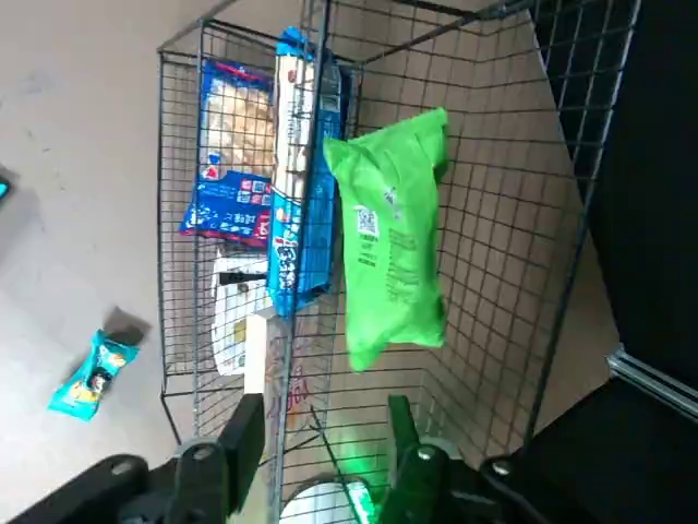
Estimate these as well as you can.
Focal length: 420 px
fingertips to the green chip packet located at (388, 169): Right: 2.5 centimeters; up: 9.1 centimeters; forward: 3.6 centimeters
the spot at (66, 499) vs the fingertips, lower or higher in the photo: Lower
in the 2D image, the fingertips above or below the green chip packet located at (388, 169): Below
